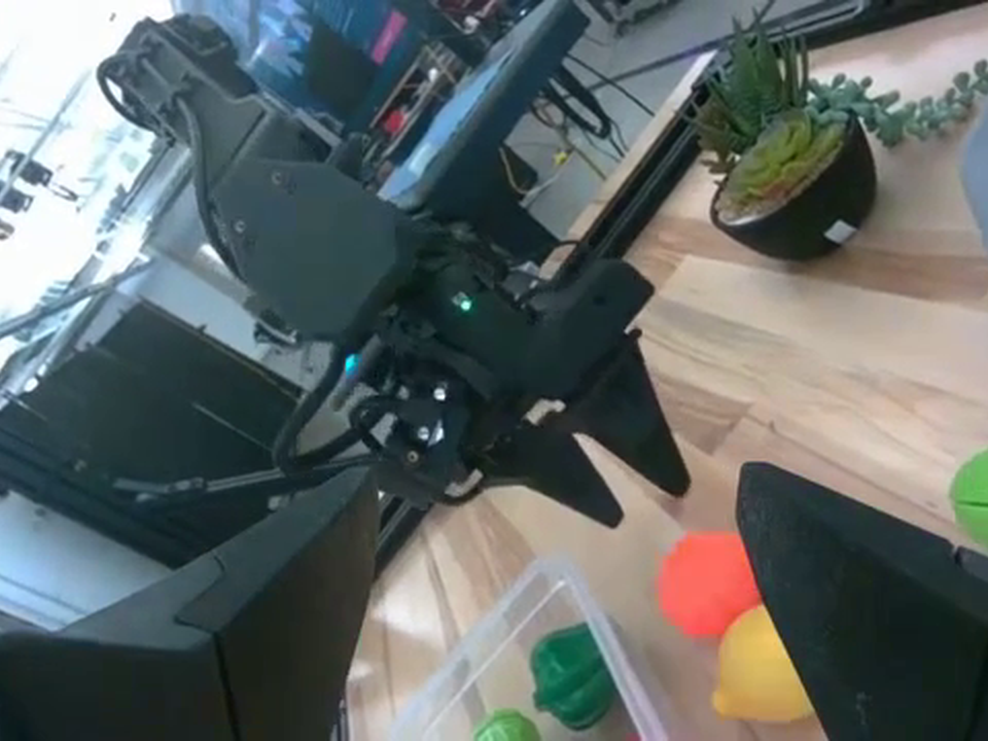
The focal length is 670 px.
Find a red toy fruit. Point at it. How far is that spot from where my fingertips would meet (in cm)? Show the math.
Where the fingertips would meet: at (561, 489), depth: about 10.9 cm
Red toy fruit: at (707, 577), depth: about 31.9 cm
Ahead = object depth - fingertip depth = 31.9 - 10.9 = 21.0 cm
Right of the fingertips: about 9.0 cm
Down from the fingertips: about 7.8 cm
Distance = sqrt(ahead^2 + right^2 + down^2) = sqrt(21.0^2 + 9.0^2 + 7.8^2) = 24.1 cm
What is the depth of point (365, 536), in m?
0.098
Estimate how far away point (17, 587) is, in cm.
353.7
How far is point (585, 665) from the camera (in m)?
0.332
